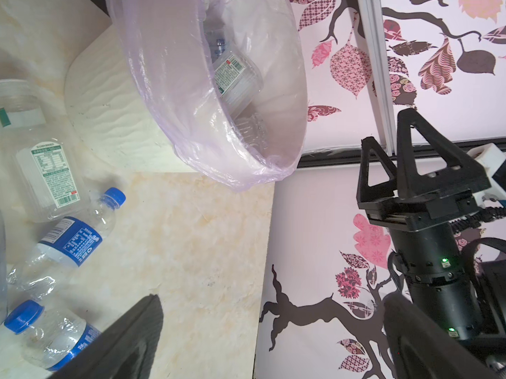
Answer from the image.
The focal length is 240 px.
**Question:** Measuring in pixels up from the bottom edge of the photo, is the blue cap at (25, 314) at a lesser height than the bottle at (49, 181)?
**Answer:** yes

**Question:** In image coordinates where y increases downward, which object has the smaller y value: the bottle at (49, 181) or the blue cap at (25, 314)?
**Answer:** the bottle

